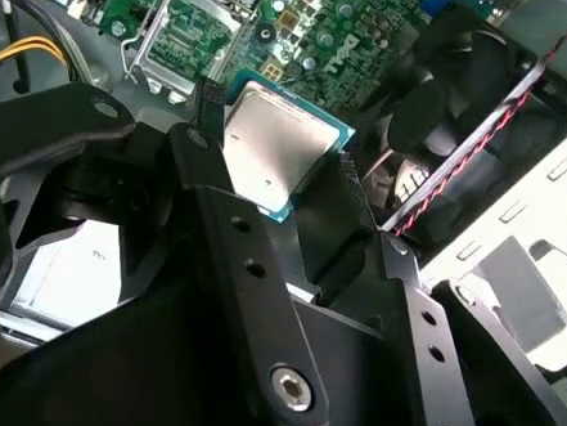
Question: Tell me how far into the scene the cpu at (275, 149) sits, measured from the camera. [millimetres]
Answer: 154 mm

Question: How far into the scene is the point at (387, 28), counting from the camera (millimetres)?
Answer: 313 mm

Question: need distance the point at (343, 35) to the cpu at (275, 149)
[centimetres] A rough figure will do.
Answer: 19 cm

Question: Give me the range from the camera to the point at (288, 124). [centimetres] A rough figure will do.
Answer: 15 cm

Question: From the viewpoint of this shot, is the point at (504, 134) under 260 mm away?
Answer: yes

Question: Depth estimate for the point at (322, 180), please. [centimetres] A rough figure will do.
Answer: 16 cm

